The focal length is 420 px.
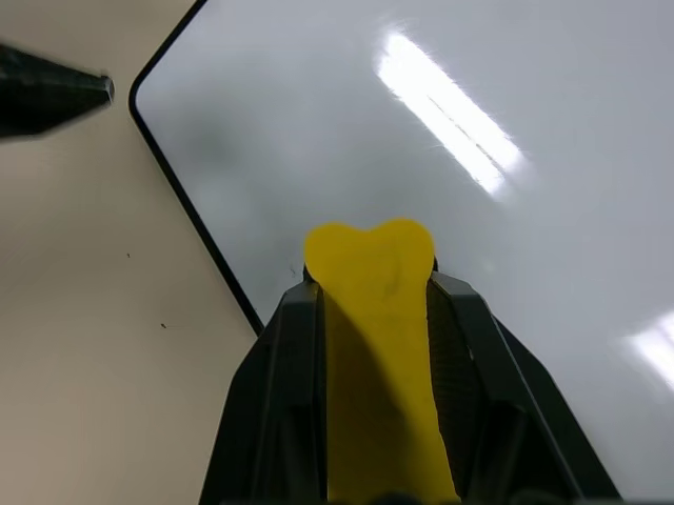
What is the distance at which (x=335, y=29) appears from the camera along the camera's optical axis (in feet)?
0.472

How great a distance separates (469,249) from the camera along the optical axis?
11.9 cm

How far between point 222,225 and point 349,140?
0.186 ft

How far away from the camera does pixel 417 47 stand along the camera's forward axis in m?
0.131

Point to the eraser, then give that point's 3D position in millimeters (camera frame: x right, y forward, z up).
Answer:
(371, 284), at (9, 95, -7)

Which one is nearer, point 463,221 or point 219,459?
point 219,459

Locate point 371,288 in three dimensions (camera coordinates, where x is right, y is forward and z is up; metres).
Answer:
(0.009, 0.095, -0.008)

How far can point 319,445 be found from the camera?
0.216ft

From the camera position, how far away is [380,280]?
96 millimetres

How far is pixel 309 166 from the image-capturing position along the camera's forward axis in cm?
14.2

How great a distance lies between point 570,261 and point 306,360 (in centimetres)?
8.0

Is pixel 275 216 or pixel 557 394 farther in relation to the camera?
pixel 275 216

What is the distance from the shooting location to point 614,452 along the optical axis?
10.1cm

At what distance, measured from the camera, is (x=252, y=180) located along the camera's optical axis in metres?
0.151

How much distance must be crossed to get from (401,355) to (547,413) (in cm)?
3.4

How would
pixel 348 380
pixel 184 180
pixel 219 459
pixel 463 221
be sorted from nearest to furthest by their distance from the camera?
1. pixel 219 459
2. pixel 348 380
3. pixel 463 221
4. pixel 184 180

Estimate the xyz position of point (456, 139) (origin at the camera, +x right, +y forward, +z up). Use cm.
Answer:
(3.7, 12.4, 3.4)

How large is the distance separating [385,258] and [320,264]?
0.60 inches
